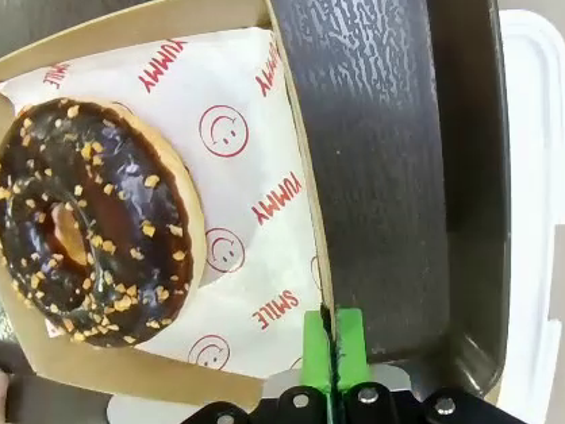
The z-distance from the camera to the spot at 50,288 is 161 mm.
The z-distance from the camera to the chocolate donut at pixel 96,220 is 147 mm.
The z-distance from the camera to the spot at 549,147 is 362 mm.
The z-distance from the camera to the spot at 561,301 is 425 mm.
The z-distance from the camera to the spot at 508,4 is 347 mm.
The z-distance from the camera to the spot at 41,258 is 160 mm.
